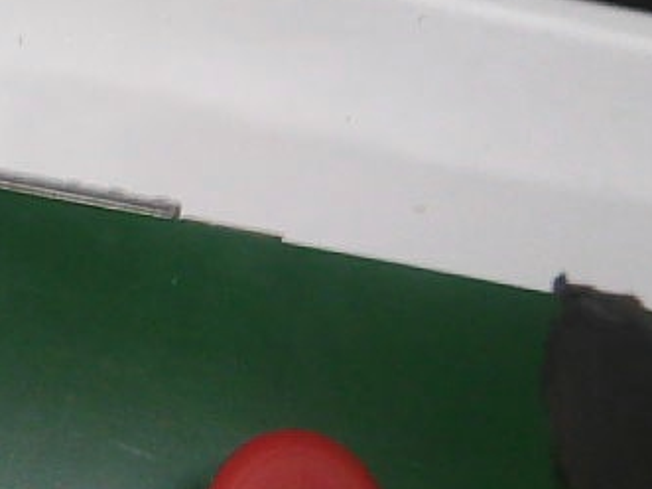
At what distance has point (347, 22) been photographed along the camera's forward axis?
0.409 meters

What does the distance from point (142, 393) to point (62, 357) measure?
0.025m

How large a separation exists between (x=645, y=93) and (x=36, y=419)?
0.293 meters

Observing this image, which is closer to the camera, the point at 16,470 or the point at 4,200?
the point at 16,470

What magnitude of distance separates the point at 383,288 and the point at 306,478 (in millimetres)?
116

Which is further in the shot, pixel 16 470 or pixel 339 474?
pixel 16 470

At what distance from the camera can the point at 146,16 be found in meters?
0.390

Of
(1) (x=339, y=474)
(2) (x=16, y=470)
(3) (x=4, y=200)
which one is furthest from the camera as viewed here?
(3) (x=4, y=200)

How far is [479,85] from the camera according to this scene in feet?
1.350

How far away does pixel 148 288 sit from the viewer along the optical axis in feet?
0.923

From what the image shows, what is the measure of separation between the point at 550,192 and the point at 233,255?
0.535ft

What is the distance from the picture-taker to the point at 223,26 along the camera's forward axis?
0.396 metres

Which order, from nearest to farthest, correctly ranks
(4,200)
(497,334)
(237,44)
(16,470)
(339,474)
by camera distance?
(339,474) → (16,470) → (4,200) → (497,334) → (237,44)

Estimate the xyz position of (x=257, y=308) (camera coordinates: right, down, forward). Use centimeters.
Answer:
(-2.0, 1.9, 28.6)

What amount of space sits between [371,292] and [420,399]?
1.30 inches

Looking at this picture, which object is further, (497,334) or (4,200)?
(497,334)

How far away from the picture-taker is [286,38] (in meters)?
0.400

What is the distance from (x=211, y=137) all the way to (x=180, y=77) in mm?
29

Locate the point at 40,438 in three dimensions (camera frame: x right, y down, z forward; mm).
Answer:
(-77, 52, 262)

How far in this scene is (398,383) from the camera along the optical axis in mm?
288

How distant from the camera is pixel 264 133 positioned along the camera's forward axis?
0.383m

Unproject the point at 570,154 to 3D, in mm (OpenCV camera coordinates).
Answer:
(100, -37, 409)

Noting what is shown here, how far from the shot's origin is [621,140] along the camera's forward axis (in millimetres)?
416
